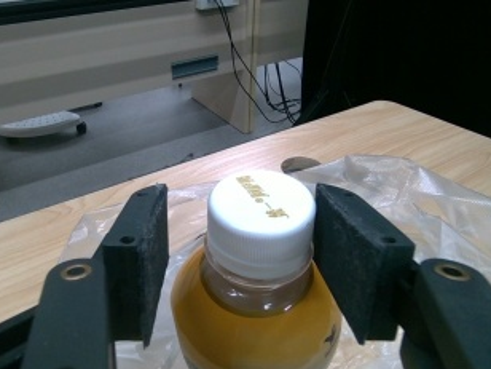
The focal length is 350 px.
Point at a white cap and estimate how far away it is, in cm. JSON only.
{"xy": [262, 203], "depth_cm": 8.1}
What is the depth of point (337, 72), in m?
1.33
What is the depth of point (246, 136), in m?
1.72
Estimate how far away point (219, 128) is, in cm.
180.1
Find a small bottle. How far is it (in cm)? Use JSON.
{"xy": [257, 313], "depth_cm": 8.4}
